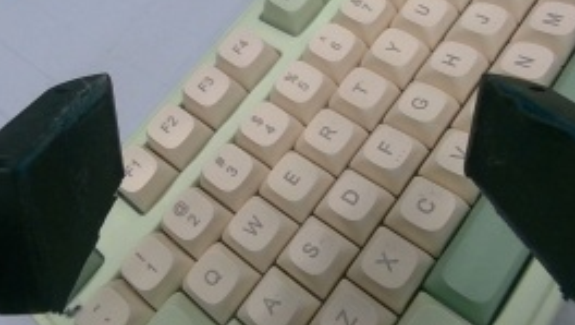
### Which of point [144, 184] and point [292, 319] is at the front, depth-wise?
point [292, 319]

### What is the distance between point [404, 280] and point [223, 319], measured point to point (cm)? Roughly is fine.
5

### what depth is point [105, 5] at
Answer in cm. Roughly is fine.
26

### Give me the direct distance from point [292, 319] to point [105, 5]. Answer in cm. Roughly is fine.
22

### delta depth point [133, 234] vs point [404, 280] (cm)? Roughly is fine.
3

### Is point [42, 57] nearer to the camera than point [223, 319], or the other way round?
point [223, 319]

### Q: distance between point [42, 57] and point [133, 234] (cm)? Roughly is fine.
16

